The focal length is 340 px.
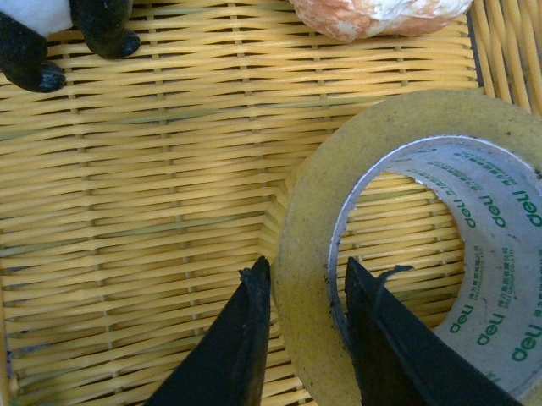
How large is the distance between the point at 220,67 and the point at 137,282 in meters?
0.094

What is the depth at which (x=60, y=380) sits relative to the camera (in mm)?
122

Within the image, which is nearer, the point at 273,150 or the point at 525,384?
the point at 525,384

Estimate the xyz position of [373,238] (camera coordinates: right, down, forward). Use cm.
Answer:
(4.4, 1.3, 14.6)

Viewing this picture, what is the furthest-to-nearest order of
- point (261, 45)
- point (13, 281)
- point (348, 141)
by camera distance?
1. point (261, 45)
2. point (13, 281)
3. point (348, 141)

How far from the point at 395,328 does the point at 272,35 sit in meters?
0.127

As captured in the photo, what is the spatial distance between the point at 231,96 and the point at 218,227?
55mm

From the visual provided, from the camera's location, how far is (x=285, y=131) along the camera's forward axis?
145mm

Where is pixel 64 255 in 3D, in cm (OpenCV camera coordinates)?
(-7.8, 1.8, 12.7)

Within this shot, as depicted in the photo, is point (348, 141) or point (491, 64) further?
point (491, 64)

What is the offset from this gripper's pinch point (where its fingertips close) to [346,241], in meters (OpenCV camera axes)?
(0.022, -0.004, 0.043)

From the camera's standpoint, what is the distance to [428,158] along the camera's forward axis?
4.81 inches

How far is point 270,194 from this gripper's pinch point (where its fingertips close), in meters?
0.047

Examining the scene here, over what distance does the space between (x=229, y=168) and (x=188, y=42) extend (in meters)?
0.055

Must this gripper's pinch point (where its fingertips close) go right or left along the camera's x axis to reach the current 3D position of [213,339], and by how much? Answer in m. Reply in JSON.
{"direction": "left", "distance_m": 0.022}

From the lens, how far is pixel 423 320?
0.148 m

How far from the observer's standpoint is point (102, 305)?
0.414ft

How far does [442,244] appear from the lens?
0.495ft

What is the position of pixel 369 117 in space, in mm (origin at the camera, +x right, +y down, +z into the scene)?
(29, -26, 98)

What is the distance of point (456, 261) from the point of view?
0.500ft

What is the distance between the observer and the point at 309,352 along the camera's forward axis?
0.292 feet

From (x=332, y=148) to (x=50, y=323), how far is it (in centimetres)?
11.9

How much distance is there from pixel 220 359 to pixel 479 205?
0.390 feet

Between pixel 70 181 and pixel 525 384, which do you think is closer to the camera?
pixel 525 384

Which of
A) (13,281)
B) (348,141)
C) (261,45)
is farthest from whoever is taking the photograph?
(261,45)

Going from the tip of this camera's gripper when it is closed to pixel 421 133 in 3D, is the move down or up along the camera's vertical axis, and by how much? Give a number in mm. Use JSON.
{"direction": "up", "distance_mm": 41}

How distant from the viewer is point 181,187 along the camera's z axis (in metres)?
0.138
